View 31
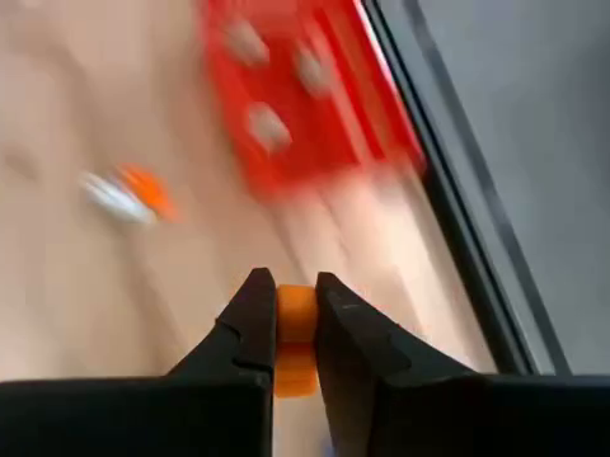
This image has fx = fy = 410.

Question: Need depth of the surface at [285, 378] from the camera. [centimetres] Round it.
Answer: 10

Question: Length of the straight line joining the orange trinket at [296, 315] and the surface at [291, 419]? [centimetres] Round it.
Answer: 19

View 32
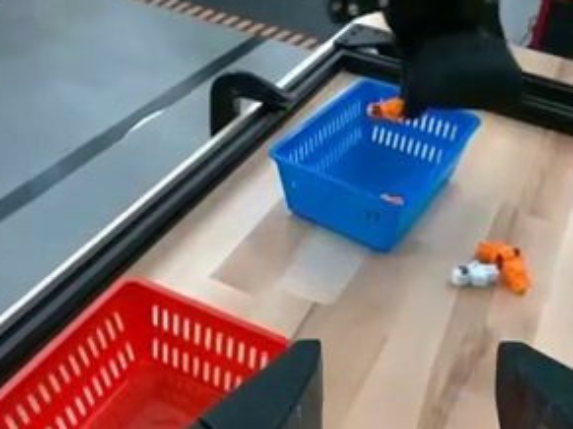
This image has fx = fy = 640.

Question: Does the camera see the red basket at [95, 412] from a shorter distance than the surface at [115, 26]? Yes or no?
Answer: yes

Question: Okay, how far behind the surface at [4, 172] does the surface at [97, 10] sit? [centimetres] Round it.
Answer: 92

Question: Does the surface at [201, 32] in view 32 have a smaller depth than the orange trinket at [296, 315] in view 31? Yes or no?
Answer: no

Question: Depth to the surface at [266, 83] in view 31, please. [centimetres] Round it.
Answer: 30

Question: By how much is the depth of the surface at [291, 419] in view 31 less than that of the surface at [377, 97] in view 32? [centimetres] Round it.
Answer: 31

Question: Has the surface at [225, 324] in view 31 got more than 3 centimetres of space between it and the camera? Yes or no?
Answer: yes

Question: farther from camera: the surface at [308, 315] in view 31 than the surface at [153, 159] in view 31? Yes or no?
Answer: no

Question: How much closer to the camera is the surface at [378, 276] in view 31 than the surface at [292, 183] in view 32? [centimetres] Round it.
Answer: 16

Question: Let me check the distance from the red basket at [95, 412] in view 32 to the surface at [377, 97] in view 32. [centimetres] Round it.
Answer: 35

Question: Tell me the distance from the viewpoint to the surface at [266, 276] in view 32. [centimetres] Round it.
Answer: 45

